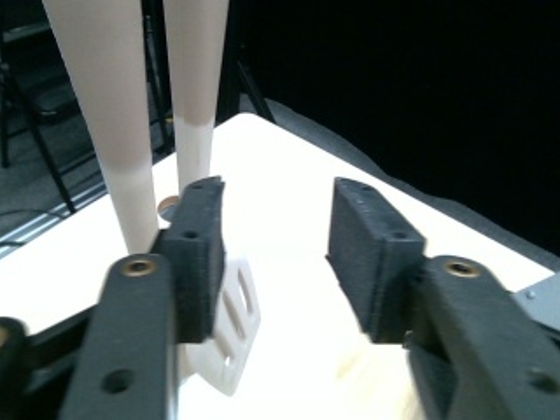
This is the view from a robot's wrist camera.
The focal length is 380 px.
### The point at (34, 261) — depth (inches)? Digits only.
16.1

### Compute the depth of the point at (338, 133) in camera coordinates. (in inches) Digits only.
61.8

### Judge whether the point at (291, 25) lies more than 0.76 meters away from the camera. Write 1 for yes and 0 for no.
1

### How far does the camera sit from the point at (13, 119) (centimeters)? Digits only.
140.1

